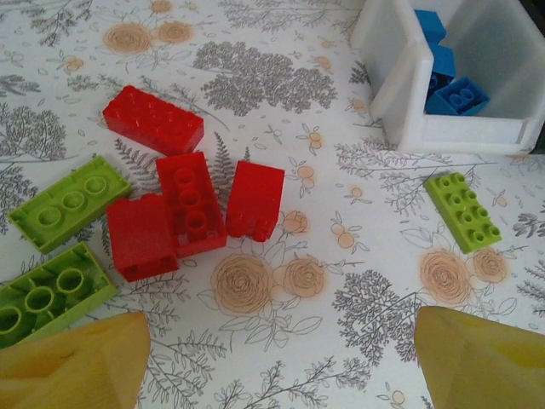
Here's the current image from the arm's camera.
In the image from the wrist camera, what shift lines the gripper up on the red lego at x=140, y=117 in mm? left 96; up 26
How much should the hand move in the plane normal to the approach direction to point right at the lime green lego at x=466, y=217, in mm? right 145; down 48
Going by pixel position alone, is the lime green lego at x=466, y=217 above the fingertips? yes
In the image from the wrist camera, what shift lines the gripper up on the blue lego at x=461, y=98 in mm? right 164; up 29
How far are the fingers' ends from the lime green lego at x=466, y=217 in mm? 218
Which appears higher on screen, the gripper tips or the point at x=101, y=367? the gripper tips
